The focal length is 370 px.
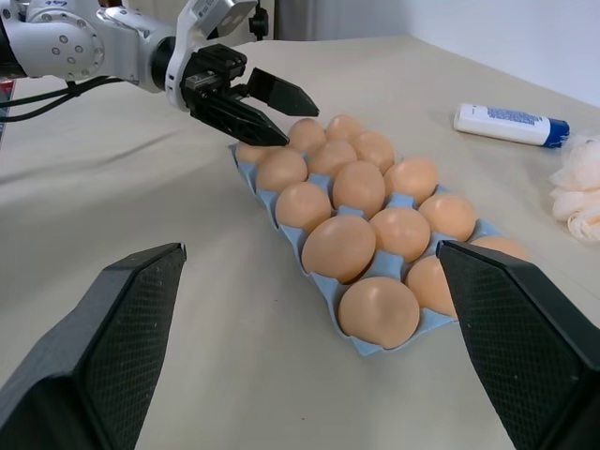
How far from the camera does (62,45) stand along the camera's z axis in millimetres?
285

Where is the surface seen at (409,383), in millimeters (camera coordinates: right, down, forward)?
(65, 90, 208)

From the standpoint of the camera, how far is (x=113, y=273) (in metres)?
0.074

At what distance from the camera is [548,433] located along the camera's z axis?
0.200 ft

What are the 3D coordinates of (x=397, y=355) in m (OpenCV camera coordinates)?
(0.062, 0.079, 0.221)

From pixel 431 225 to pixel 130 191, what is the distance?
27.1 centimetres

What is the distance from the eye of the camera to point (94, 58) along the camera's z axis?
300mm

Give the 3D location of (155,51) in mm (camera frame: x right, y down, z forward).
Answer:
(-116, -145, 305)

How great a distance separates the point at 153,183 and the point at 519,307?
349 millimetres

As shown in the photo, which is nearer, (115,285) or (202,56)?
(115,285)

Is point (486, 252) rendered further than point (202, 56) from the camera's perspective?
No

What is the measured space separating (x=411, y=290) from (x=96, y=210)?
274 mm

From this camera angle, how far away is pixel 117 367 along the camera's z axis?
6.4 cm

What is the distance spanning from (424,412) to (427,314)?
0.052 metres

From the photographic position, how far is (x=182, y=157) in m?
0.402

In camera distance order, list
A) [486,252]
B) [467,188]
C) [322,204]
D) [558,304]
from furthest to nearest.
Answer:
[467,188] → [322,204] → [486,252] → [558,304]

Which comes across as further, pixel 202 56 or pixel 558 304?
pixel 202 56

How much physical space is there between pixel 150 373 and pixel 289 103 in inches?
12.72

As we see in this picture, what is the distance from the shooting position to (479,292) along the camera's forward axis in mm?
83

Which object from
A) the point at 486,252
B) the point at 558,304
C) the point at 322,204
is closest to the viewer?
the point at 558,304

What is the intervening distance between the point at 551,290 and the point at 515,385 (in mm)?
19

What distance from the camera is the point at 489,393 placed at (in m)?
0.077

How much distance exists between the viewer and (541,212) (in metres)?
0.354
